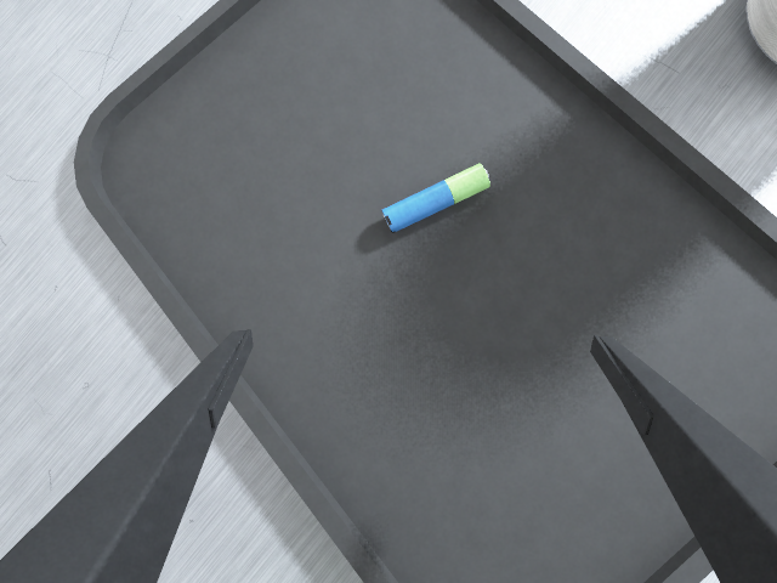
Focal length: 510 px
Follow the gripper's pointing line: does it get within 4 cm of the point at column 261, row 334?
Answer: no
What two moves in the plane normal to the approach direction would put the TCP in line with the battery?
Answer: The planar move that aligns the end effector with the battery is 1.0 cm to the right and 1.7 cm up.
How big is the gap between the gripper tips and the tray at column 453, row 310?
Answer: The straight-line distance between the gripper tips and the tray is 6.7 cm.
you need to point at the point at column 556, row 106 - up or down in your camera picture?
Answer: Aiming the end effector at the point at column 556, row 106 requires, in the camera image, a move up.
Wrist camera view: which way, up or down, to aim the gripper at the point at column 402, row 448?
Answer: To face the point at column 402, row 448 head-on, the arm should shift in its camera frame down.
